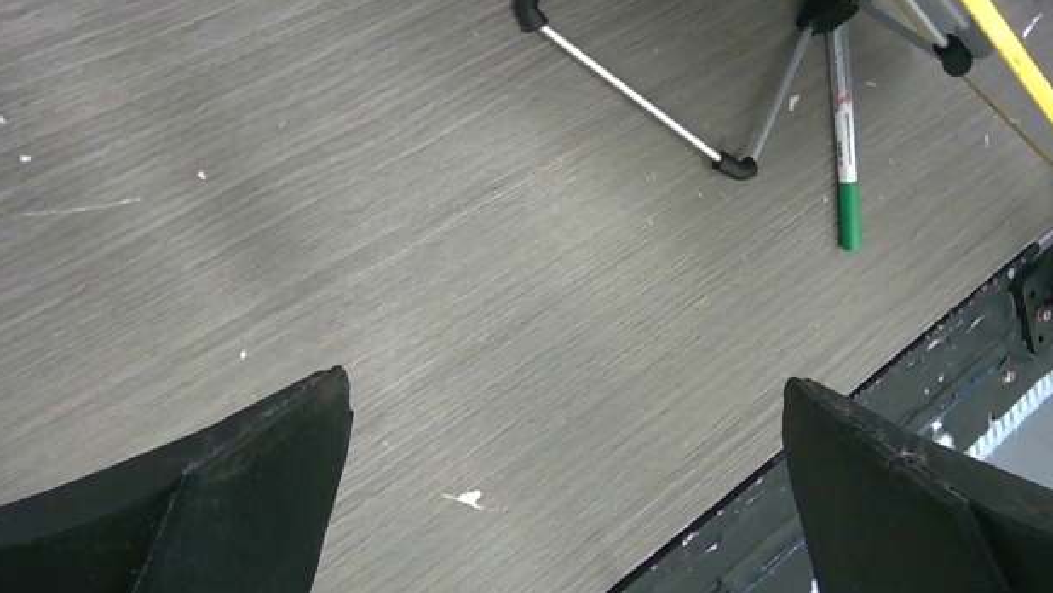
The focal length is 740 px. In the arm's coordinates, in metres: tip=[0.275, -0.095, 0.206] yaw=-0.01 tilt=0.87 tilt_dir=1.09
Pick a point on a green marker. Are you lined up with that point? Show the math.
Green marker: at (844, 123)
Where the gripper would land if lowered vertically: (358, 292)
Error right in the image ≈ 0.283 m
Error up in the image ≈ 0.085 m
Image right, in the arm's axes = (cos(yaw), sin(yaw)) = (cos(-0.01), sin(-0.01)) = (1.000, -0.010)
Image up, in the arm's axes = (-sin(yaw), cos(yaw)) = (0.010, 1.000)
Move = error right × image right + error up × image up = 0.283 × (1.000, -0.010) + 0.085 × (0.010, 1.000) = (0.284, 0.082) m
New position = tip + move = (0.275, -0.095) + (0.284, 0.082) = (0.559, -0.013) m
Length of the move = √(0.284² + 0.082²) = 0.296 m
Lined up (within 0.02 m)? 0.296 ≥ 0.02, so no
